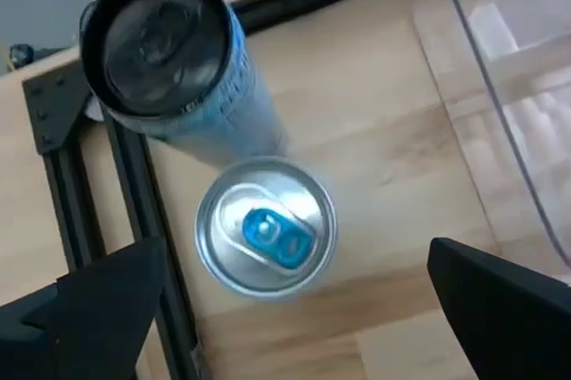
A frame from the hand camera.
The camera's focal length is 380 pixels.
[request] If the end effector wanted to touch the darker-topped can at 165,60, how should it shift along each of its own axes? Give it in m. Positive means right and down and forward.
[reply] (-0.04, -0.05, +0.03)
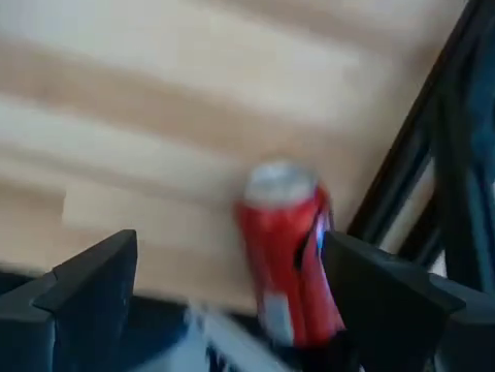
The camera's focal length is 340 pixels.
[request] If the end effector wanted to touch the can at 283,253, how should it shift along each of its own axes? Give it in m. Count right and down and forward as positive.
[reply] (+0.04, +0.06, +0.10)
